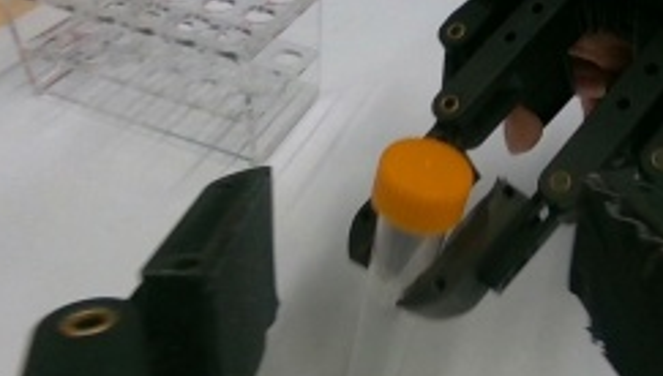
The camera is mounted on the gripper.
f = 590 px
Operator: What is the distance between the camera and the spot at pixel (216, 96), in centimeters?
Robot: 33.2 cm.
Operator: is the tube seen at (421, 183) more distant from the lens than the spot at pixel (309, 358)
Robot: No.
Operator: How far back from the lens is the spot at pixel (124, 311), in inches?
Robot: 2.8 in.
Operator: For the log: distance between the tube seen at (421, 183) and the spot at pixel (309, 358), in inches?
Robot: 5.7 in.
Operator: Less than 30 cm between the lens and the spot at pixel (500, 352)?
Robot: Yes.
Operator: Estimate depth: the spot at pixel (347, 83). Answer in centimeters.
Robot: 38.9 cm.
